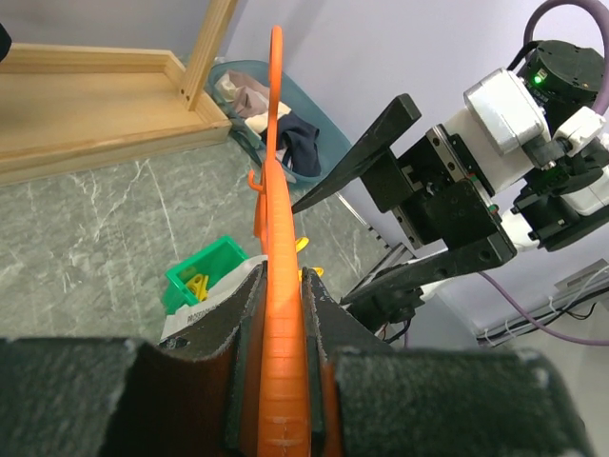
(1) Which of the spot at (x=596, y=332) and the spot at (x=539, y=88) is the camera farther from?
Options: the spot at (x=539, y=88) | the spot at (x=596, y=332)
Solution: the spot at (x=596, y=332)
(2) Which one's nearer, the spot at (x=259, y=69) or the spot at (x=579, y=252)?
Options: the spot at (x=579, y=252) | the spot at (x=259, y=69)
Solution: the spot at (x=579, y=252)
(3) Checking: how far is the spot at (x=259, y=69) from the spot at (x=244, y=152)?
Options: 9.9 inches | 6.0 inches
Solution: 9.9 inches
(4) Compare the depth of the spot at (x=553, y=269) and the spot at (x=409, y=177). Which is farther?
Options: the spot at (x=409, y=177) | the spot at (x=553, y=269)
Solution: the spot at (x=553, y=269)
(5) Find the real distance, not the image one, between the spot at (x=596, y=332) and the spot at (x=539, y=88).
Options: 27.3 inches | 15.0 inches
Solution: 27.3 inches
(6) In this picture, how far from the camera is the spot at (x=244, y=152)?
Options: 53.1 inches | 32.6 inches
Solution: 32.6 inches
